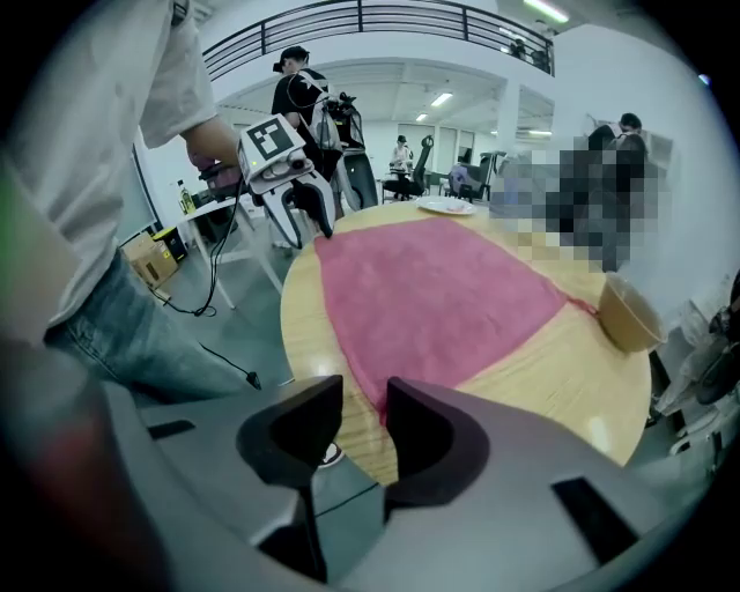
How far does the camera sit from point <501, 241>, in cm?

26.3cm

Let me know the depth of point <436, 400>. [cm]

6.6cm

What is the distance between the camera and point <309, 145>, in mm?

224mm

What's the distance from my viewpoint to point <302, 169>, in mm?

224mm

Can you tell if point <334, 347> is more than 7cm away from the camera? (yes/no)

yes

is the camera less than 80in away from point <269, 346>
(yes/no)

yes

